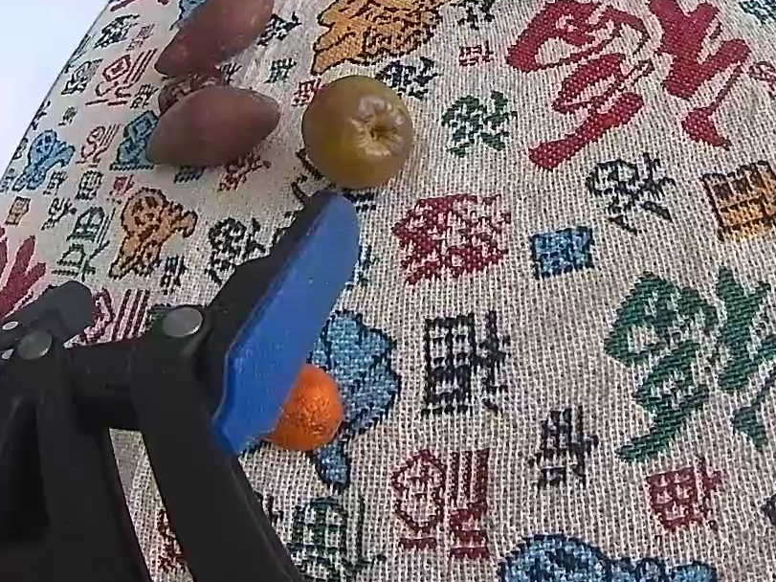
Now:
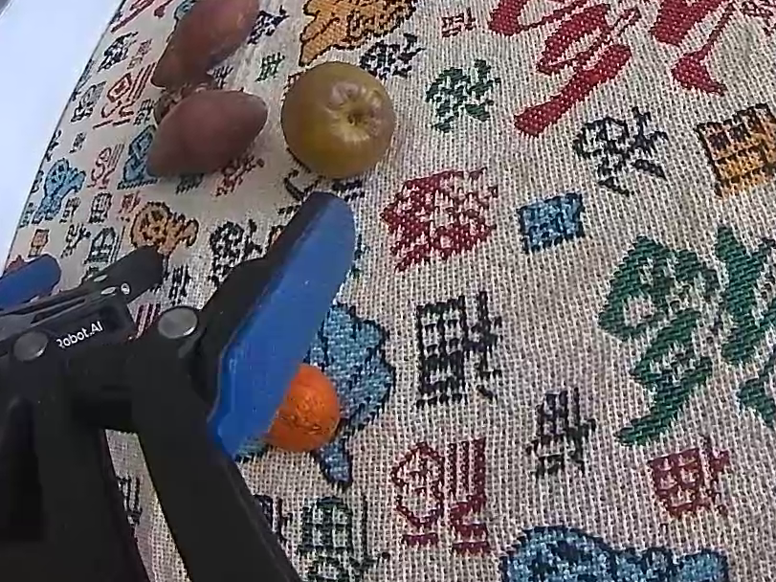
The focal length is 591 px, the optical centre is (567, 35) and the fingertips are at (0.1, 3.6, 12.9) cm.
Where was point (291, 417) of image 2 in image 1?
[298, 417]
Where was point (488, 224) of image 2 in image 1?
[500, 248]
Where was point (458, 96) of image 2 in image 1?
[474, 124]
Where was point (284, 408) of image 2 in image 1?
[290, 407]
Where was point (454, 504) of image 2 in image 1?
[454, 511]
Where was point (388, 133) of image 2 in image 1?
[405, 151]
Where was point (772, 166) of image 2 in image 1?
[770, 217]
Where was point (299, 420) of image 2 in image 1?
[306, 420]
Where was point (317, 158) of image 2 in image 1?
[338, 168]
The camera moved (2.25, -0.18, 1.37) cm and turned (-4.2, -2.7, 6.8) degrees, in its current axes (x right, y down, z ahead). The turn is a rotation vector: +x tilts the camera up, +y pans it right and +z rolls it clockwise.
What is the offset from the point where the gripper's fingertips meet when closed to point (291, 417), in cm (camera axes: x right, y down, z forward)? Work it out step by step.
Same point in image 1: (298, 417)
Lens distortion: too large to triangulate
Estimated depth ≈ 13.9 cm
Right of the camera ≈ -8.5 cm
Down from the camera ≈ 11.8 cm
Offset = (right, down, depth) − fingertips = (-8.5, 11.8, 13.9) − (0.1, 3.6, 12.9) = (-8.6, 8.2, 1.0) cm
Between the fingers? no
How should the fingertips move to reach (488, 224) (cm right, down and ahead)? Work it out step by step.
Same point in image 1: (500, 248)
Lens distortion: small
With the camera's turn undone = (500, 248) rotated by (4.2, 2.7, -6.8) degrees = (552, 204)
Shift in x = 552 − 488 = 64 px
Pixels from centre = 552 − 567 = -15 px
Depth = (focal length × move right − pixels from centre × move ahead) ÷ shift = (591 × 2.25 − (-15) × 1.37) ÷ 64 = (1329.75 − (-20.55)) ÷ 64 = 1350.3 ÷ 64 = 21.1 cm
Right of the camera ≈ -3.0 cm
Down from the camera ≈ 7.0 cm
Offset = (right, down, depth) − fingertips = (-3.0, 7.0, 21.1) − (0.1, 3.6, 12.9) = (-3.1, 3.4, 8.2) cm
Between the fingers? no
